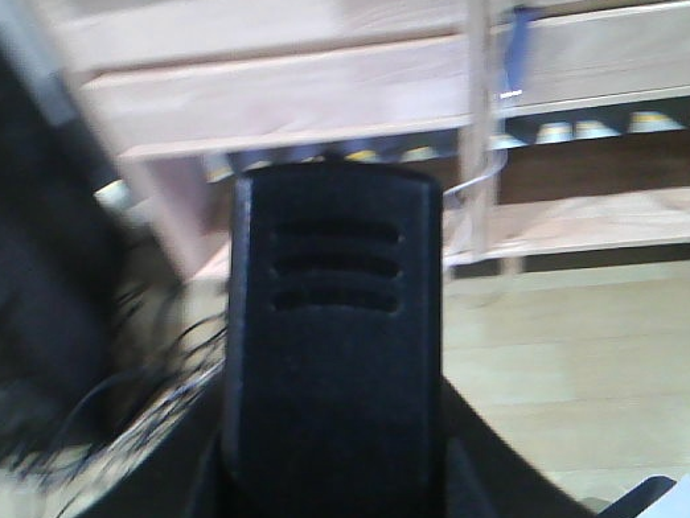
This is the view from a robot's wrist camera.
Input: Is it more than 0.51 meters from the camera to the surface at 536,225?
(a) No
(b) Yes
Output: b
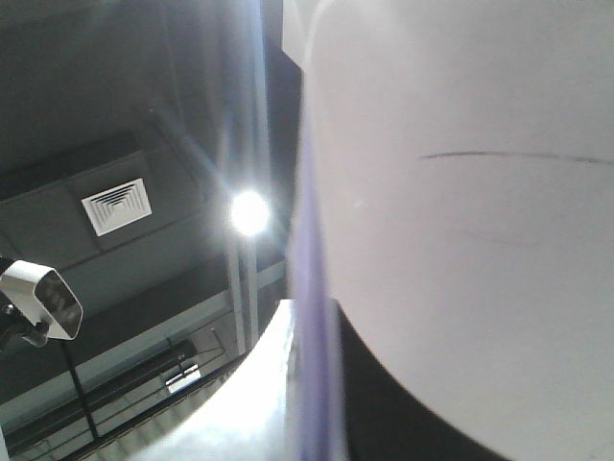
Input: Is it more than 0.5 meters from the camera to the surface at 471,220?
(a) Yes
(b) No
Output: b
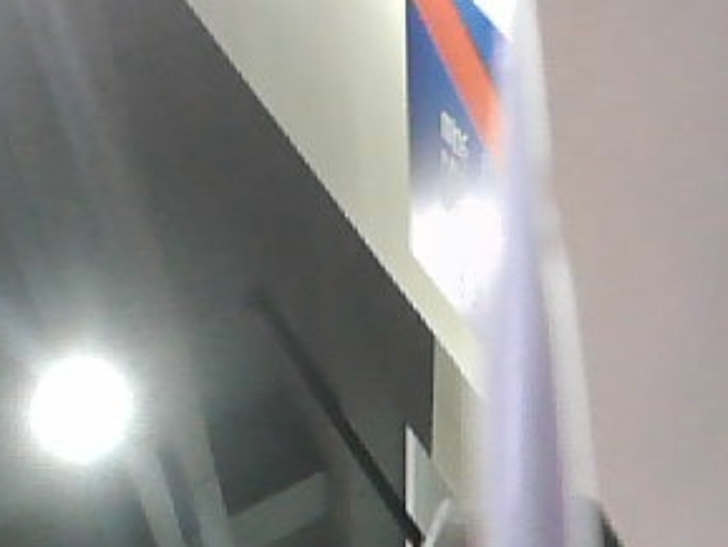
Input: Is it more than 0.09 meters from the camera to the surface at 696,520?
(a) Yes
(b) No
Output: a
